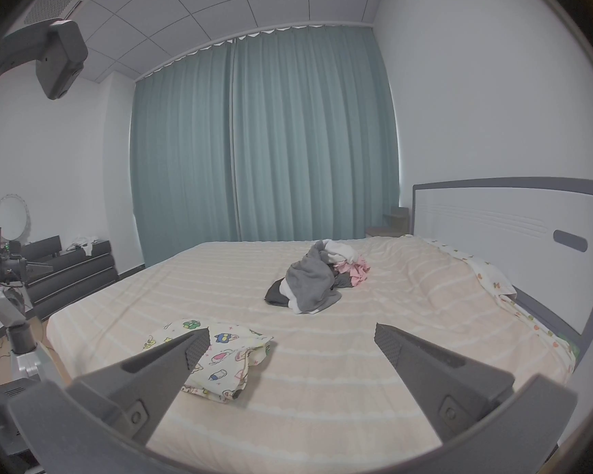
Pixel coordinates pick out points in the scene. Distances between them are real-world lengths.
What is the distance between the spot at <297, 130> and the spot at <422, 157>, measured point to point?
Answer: 1149 mm.
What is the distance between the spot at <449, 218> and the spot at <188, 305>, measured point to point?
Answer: 1436 mm.
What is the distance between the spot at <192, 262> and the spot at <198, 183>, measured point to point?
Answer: 1148 mm.
